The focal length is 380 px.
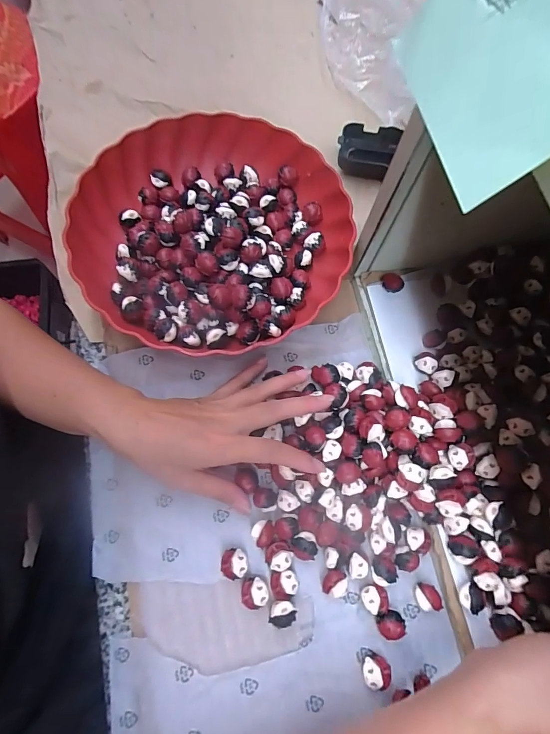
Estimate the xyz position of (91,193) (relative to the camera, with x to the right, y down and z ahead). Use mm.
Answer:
(-165, -155, 340)

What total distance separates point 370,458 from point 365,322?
0.442ft

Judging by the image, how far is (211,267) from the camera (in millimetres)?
317

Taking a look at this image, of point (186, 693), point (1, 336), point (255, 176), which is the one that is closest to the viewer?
point (186, 693)

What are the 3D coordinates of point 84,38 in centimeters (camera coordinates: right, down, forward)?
(-22.1, -38.1, 43.9)

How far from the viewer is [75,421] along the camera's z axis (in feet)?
0.89

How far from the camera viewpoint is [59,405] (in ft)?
0.91

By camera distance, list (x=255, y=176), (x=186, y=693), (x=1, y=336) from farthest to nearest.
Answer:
1. (x=255, y=176)
2. (x=1, y=336)
3. (x=186, y=693)

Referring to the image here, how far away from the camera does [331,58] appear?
462 millimetres

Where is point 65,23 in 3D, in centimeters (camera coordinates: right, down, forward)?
(-24.3, -39.7, 43.9)

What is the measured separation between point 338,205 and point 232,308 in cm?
14.4

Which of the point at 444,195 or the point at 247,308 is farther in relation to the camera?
the point at 247,308

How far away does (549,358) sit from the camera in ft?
1.02

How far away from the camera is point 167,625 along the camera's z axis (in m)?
0.28

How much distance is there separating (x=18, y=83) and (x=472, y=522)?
1.00 meters

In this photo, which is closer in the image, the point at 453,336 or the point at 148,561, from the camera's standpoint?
the point at 148,561

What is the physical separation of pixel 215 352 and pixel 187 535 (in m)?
0.14

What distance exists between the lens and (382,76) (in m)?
0.44

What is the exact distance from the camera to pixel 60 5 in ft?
1.46

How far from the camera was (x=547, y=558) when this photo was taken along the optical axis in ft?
0.85

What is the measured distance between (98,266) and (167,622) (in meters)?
0.30

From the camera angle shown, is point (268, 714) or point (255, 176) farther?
point (255, 176)

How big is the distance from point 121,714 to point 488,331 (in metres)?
0.41
